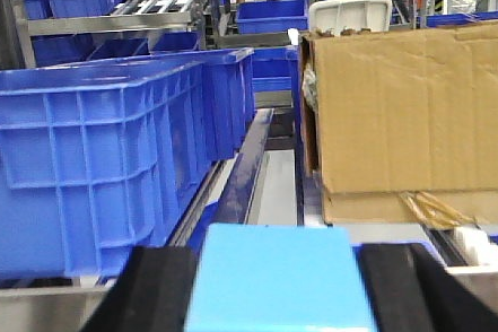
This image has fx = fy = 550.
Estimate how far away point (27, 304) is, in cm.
39.5
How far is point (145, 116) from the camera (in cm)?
47.4
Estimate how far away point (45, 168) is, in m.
0.442
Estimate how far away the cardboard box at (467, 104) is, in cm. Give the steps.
True size ≈ 18.3 cm
Edge pixels: (467, 26), (468, 221)
Size in pixels = √((468 - 467)² + (221 - 26)²) = 195 px
Depth = focal length × true size / size in pixels = 550 × 18.3 / 195 = 51.6 cm
